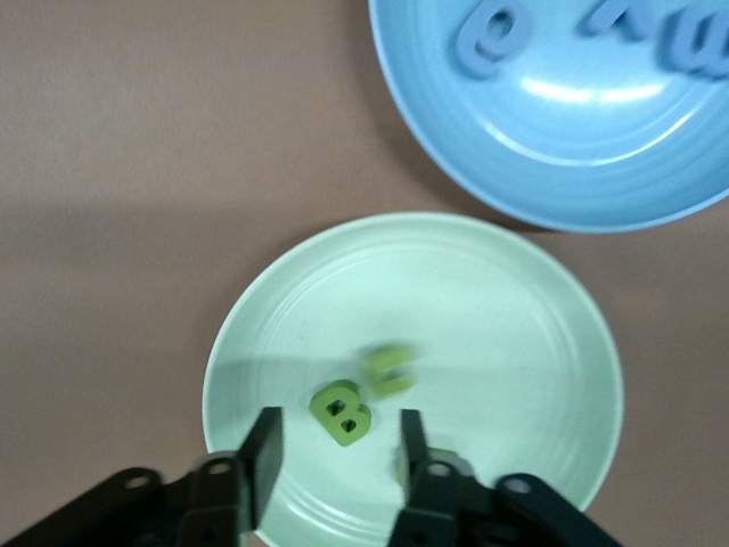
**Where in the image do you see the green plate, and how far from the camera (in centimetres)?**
(513, 296), 21.2 cm

